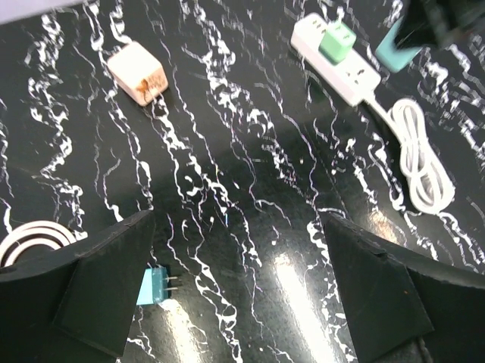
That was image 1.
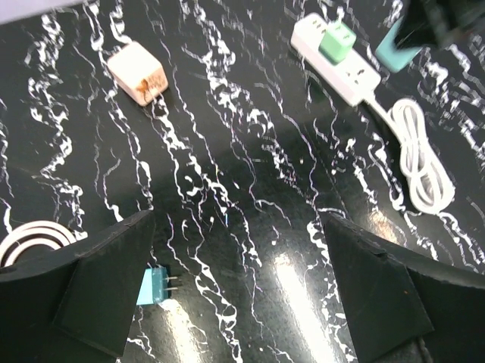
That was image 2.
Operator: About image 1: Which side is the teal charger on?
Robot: right
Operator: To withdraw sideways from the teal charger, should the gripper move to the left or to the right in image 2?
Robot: left
